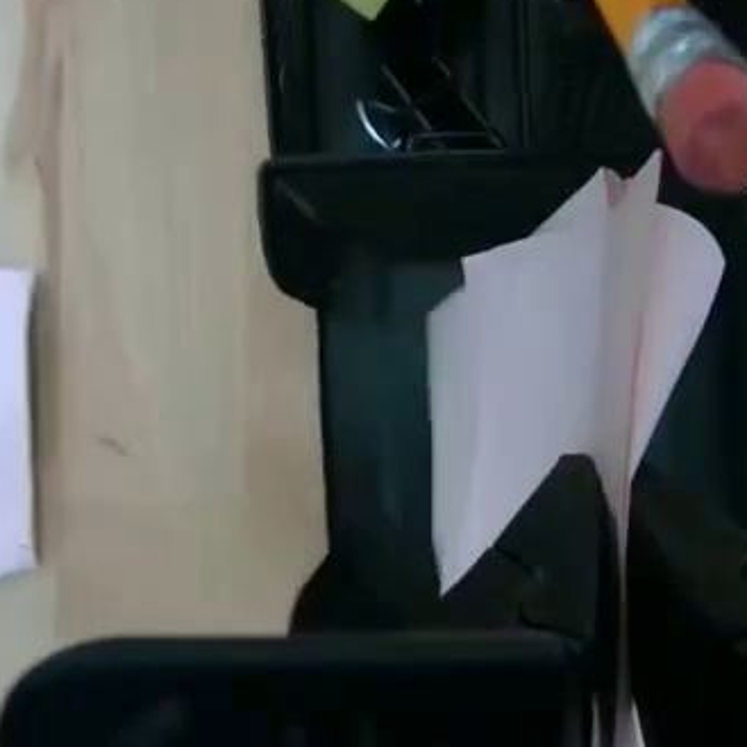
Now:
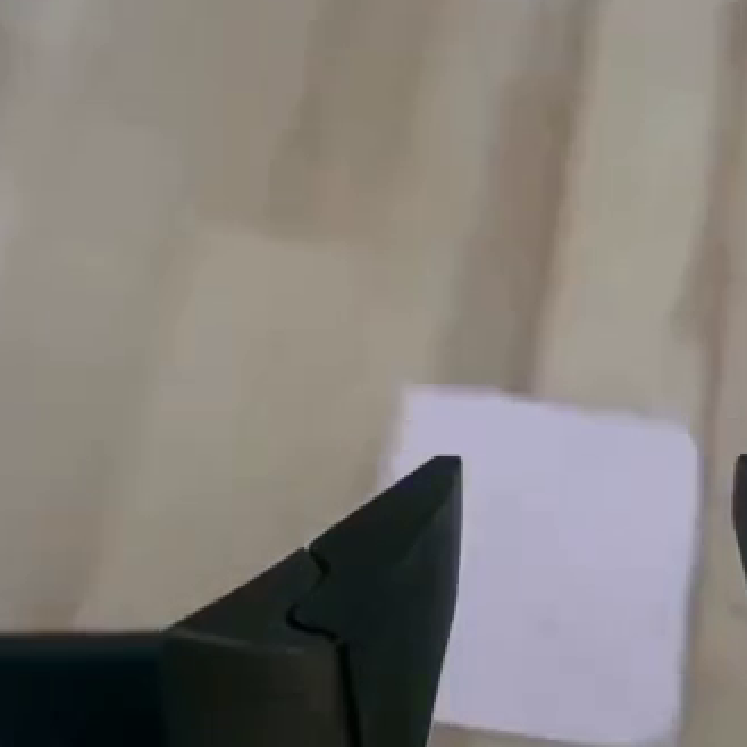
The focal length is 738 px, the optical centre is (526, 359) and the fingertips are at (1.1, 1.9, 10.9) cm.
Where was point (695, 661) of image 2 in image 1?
[43, 491]
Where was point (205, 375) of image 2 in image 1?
out of view
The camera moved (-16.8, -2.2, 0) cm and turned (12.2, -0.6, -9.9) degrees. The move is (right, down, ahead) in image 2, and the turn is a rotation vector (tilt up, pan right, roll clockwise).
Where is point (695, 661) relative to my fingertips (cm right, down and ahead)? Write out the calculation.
Same point in image 1: (43, 491)
Lens distortion: small
Without the rotation = (43, 491) rotated by (-12.2, 0.6, 9.9) degrees = (0, 569)
Disparity in x = 0 - 695 = -695 px
Pixels from centre = 0 - 526 = -526 px
Depth = (focal length × move right - pixels from centre × move ahead) / disparity = (738 × (-16.8) - (-526) × 0) / (-695) = (-12398.4 - 0) / (-695) = -12398.4 / (-695) = 17.8 cm
Right of the camera = (x - centre x) × depth / focal length = (695 - 526) × 17.8 / 738 = 4.1 cm
Down from the camera = (y - centre y) × depth / focal length = (661 - 359) × 17.8 / 738 = 7.3 cm
Offset = (right, down, depth) - fingertips = (4.1, 7.3, 17.8) - (1.1, 1.9, 10.9) = (3.0, 5.4, 6.9) cm
Between the fingers? no
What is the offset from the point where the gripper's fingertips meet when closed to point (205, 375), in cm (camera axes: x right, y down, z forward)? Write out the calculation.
Same point in image 1: out of view, so can't triangulate
Depth by eye ≈ 18.8 cm
Right of the camera = (x - centre x) × depth / focal length = (205 - 526) × 18.8 / 738 = -8.2 cm
Down from the camera = (y - centre y) × depth / focal length = (375 - 359) × 18.8 / 738 = 0.4 cm
Offset = (right, down, depth) - fingertips = (-8.2, 0.4, 18.8) - (1.1, 1.9, 10.9) = (-9.3, -1.5, 7.9) cm
Between the fingers? no
